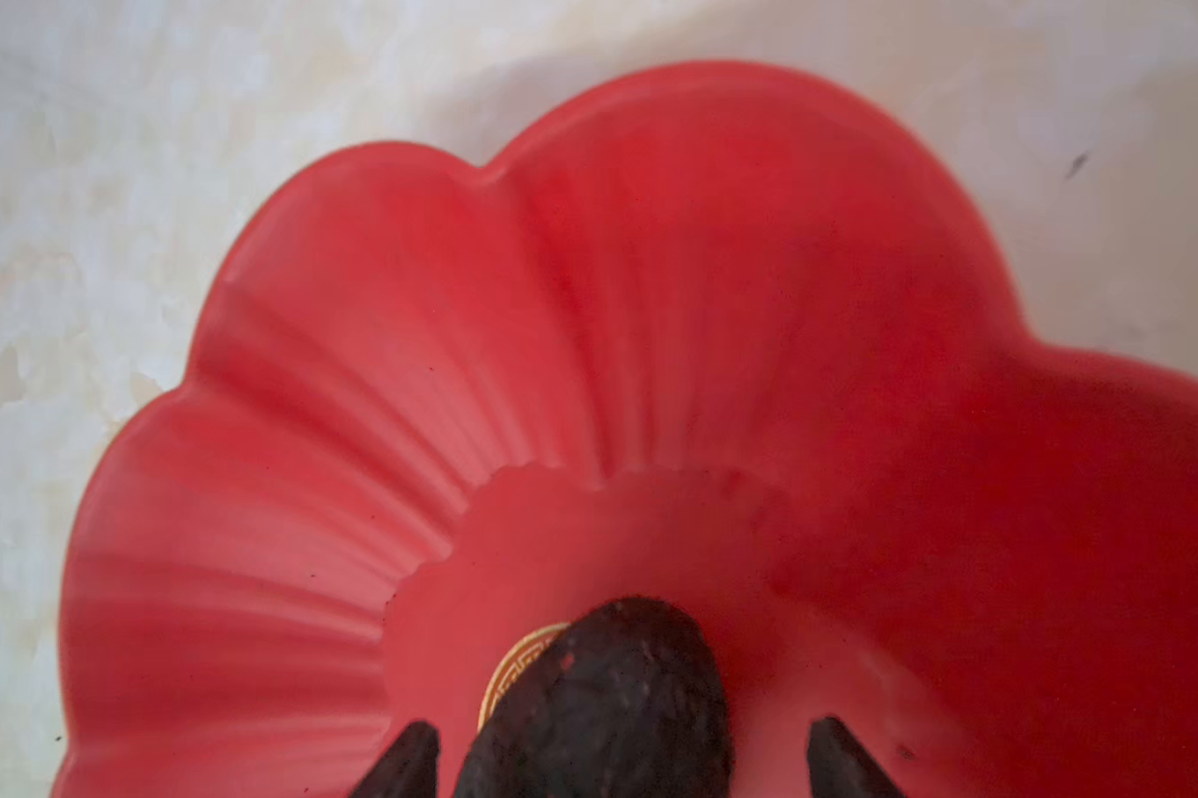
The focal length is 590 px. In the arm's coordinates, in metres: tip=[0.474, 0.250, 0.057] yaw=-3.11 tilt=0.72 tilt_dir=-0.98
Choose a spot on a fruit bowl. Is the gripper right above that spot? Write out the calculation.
Fruit bowl: at (660, 357)
Where the gripper would land: (610, 753)
Gap right in the picture ≈ 0.003 m
Gap up in the picture ≈ 0.063 m
Picture right, in the arm's axes = (cos(yaw), sin(yaw)) = (cos(-3.11), sin(-3.11)) = (-1.000, -0.032)
Picture up, in the arm's axes = (-sin(yaw), cos(yaw)) = (0.032, -1.000)
Move = gap right * picture right + gap up * picture up = 0.003 * (-1.000, -0.032) + 0.063 * (0.032, -1.000) = (-0.001, -0.063) m
Goal = tip + move = (0.474, 0.250) + (-0.001, -0.063) = (0.473, 0.187) m
Length of the move = sqrt((-0.001)^2 + (-0.063)^2) = 0.063 m
Lined up (within 0.02 m)? 0.063 >= 0.02, so no
